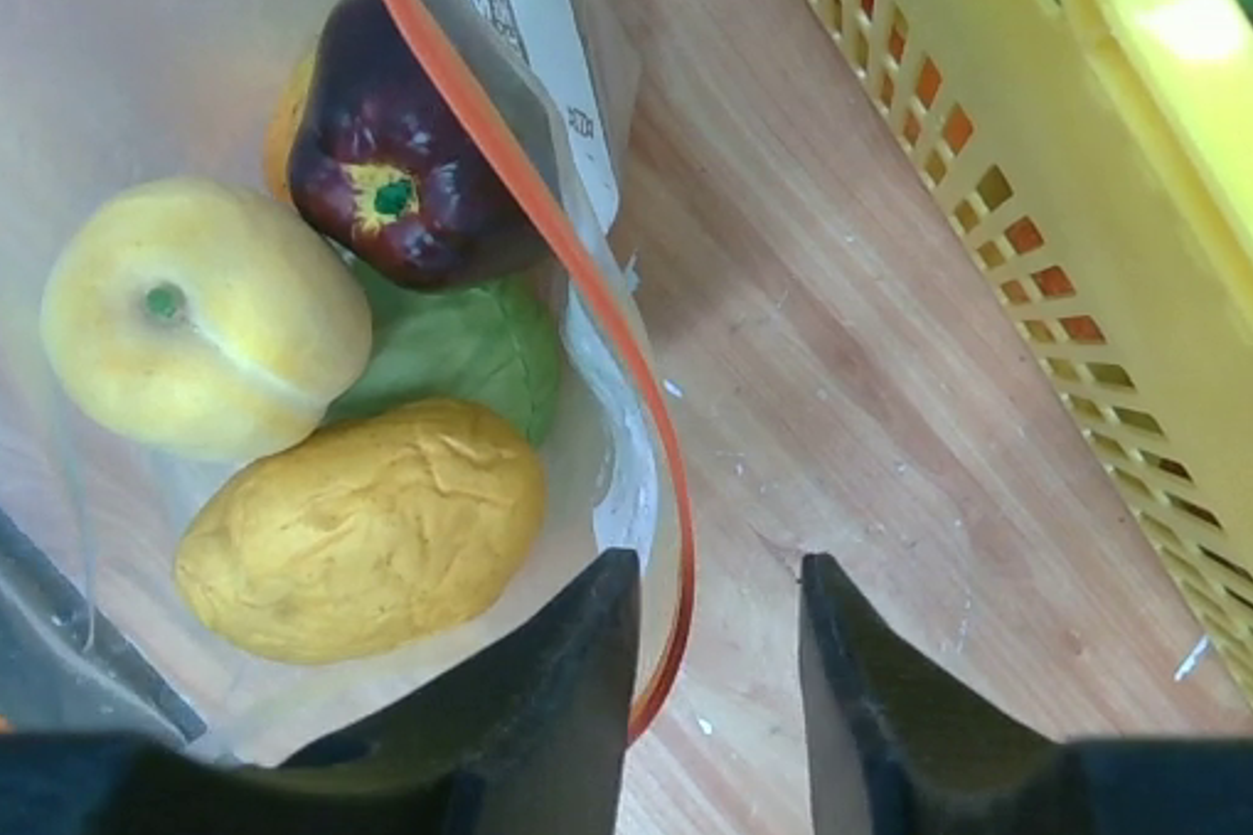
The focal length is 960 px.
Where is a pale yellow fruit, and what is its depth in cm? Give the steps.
Location: (205, 323)
Edges: (111, 429), (293, 215)
Span in pixels = sqrt((293 - 111)^2 + (429 - 215)^2) = 281 px
Physical span ≈ 6.0 cm
Depth = focal length * physical span / span in pixels = 960 * 6.0 / 281 = 20.5 cm
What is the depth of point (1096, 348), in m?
0.254
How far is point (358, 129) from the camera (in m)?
0.206
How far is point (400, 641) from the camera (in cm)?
24.2
